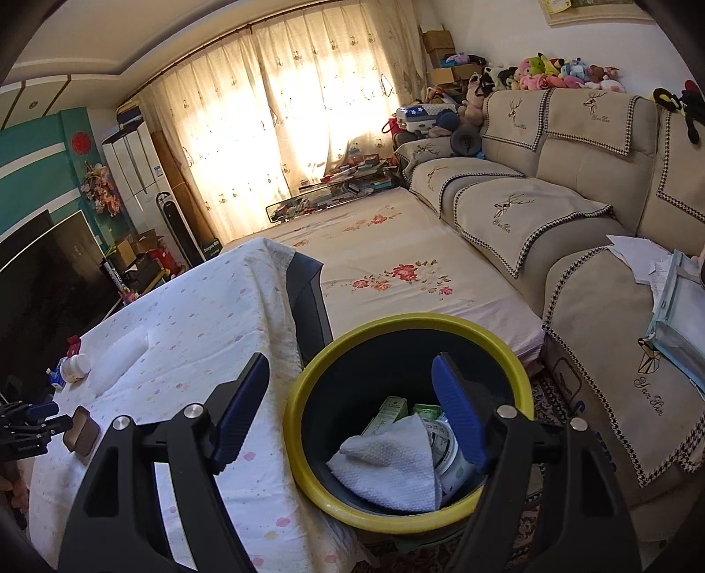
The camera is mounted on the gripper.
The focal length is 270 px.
So how far away from us is the yellow-rimmed bin seen at (309, 476) in this picture, in m?
Answer:
Roughly 0.19 meters.
I'd like the distance from the camera to the spot at pixel (399, 87). (Unit: m)
Answer:
Maybe 2.13 meters.
Tell me if the spot at pixel (142, 299) is nearer to the camera than 0.2 meters.
Answer:
No.
what is distance of the spot at pixel (384, 427) to the camera
(Unit: m)
Answer:
Approximately 0.31 meters.
Let me know the depth of the spot at pixel (324, 174). (Unit: m)
Answer:
2.62 meters or so.
Estimate the distance that separates the spot at pixel (142, 299) and the yellow-rimmed bin seen at (309, 476). (Unit: m)
Answer:
Around 0.48 meters.
How far away from the viewer does the spot at pixel (156, 155) sit, in m?
Answer:
It's roughly 1.90 meters from the lens.
I need to know if the spot at pixel (212, 150) is closer than 5 meters to the camera.
Answer:
Yes.
